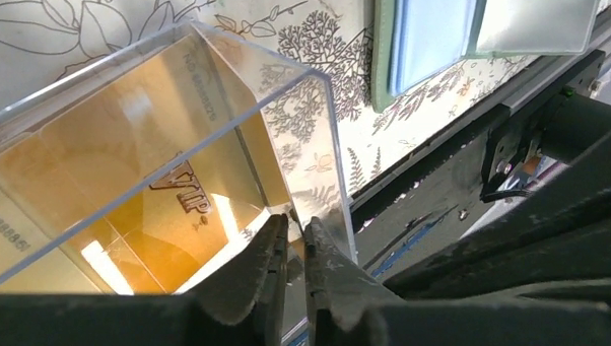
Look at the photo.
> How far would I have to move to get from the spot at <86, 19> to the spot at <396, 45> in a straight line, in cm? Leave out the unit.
13.8
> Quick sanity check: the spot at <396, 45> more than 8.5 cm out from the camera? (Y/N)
Y
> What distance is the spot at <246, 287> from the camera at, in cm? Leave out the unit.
8.4
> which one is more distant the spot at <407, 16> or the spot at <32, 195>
spot at <407, 16>
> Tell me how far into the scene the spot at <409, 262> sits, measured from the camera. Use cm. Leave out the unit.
36.3
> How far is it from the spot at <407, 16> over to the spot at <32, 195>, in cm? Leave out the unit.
16.8
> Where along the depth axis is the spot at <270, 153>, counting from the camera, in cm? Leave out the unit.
19.8
